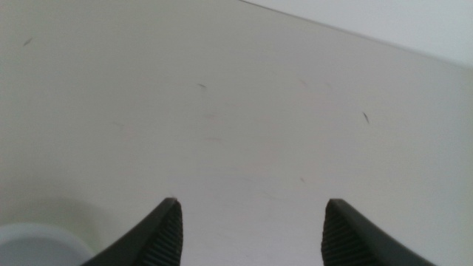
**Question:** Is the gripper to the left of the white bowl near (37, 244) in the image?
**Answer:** no

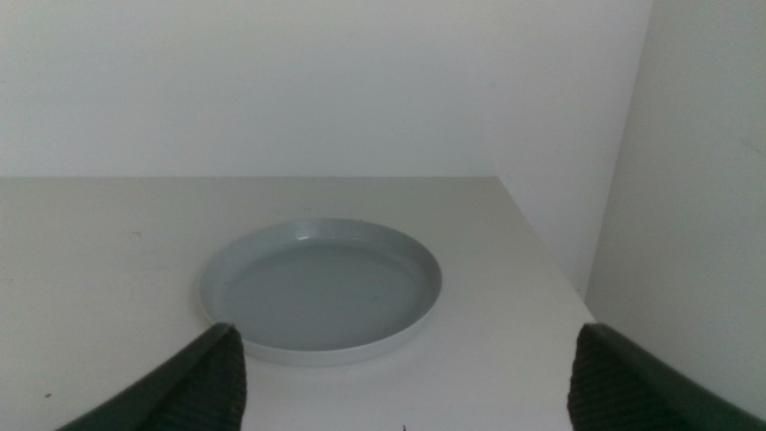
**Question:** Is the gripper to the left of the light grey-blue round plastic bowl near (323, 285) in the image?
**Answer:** no

